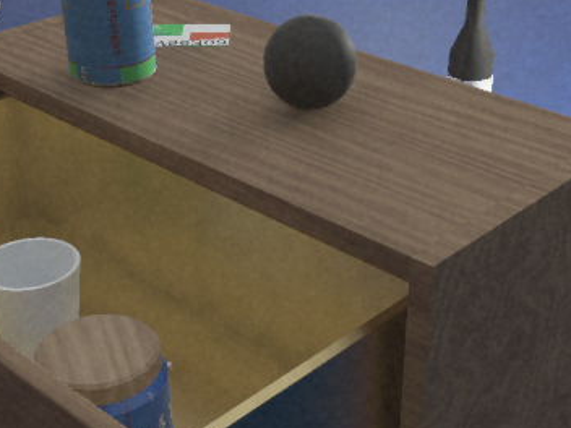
[request] I want the one farther from the camera, the cup near (31, 305) or the spot at (99, 352).
[reply] cup near (31, 305)
[request] How far into the scene is the spot at (44, 185), counting from the camera (centimetres)? Just the number.
[reply] 90.0
[request] How far is the spot at (343, 282) from me, looking through this camera (centimetres)? Just the number.
[reply] 66.5
[request] Estimate how far from the lens the spot at (124, 383) is. In centimetres, please. Just the number.
[reply] 56.1
[request] what depth is the spot at (331, 326) at
In centimetres, please. Just the number.
[reply] 69.0
[request] Distance of the cup near (31, 305) relative to the spot at (343, 282) (centimetres)? Just the number.
[reply] 20.9
